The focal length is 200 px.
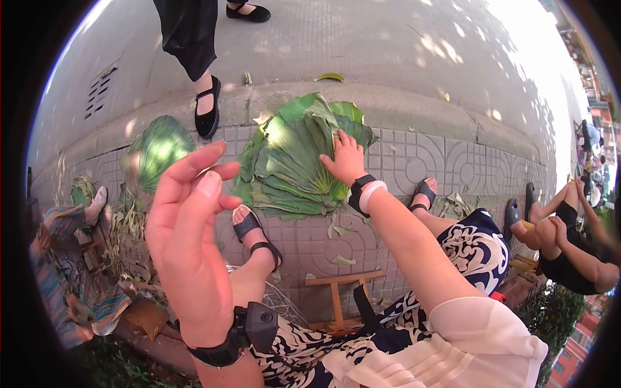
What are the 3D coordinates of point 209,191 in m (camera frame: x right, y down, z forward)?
(-0.078, -0.006, 0.113)

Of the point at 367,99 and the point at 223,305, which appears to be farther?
the point at 367,99

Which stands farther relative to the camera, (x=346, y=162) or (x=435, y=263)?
(x=346, y=162)

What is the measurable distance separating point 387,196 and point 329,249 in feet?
1.20

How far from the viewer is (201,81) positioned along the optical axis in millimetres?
431

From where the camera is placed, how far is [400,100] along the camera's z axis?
0.66 meters

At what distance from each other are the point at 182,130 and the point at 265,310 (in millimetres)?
703

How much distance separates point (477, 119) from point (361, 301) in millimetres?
984

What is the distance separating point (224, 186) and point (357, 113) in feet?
1.60

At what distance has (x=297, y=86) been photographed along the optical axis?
2.075 ft

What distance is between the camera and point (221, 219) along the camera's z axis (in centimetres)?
62.3

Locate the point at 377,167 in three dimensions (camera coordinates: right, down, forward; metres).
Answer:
(0.169, -0.115, 0.670)

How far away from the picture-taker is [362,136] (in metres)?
0.54

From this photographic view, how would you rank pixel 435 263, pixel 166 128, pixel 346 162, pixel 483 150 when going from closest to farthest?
1. pixel 435 263
2. pixel 346 162
3. pixel 166 128
4. pixel 483 150

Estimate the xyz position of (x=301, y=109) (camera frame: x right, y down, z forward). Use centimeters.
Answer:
(-8.0, -26.5, 53.7)

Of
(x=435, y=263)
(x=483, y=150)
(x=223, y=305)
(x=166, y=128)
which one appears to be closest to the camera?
(x=223, y=305)

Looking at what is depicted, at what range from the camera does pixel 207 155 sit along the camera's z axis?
131 millimetres

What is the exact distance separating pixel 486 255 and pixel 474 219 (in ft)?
0.36

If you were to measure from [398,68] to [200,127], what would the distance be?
828 millimetres

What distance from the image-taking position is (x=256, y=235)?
0.58 metres

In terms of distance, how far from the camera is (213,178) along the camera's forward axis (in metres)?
0.12

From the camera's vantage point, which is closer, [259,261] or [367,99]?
[259,261]

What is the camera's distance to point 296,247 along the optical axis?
677 millimetres
